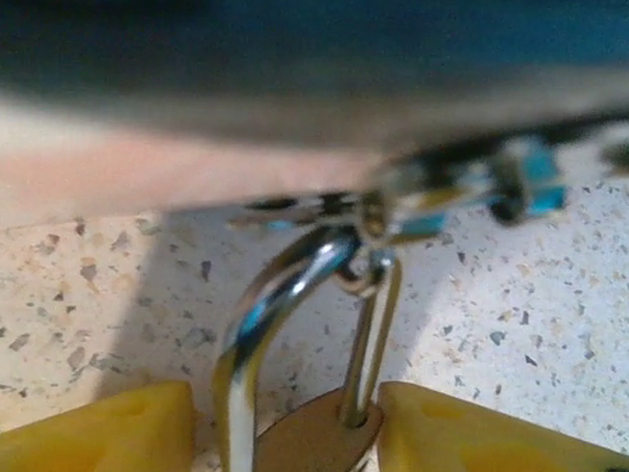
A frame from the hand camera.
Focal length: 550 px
Prompt: In this picture, how far from the camera is point x=614, y=462?
a) 1.7 cm
b) 3.4 cm
c) 6.8 cm
d) 0.9 cm
Response: c

Prompt: In this picture, how far from the camera is point x=91, y=304?
a) 33.9 cm
b) 8.9 cm
c) 17.3 cm
Response: b

Prompt: In this picture, how far from the camera is point x=161, y=404?
a) 4.7 cm
b) 8.0 cm
Response: b

Prompt: In this picture, how far from the camera is point x=314, y=401?
a) 10.3 cm
b) 4.8 cm
Response: a

Prompt: In this picture, how far from the camera is point x=516, y=384?
a) 24.7 cm
b) 13.2 cm
Response: b

Prompt: In this picture, how far from the camera is point x=587, y=352?
a) 14.4 cm
b) 8.5 cm
c) 24.5 cm
d) 41.5 cm
Response: a

Prompt: More than 5 cm between the camera and point x=451, y=462?
a) No
b) Yes
Response: b

Prompt: How far is point x=516, y=384 located from point x=587, y=352? (Unit: cm)
Response: 2.6 cm.

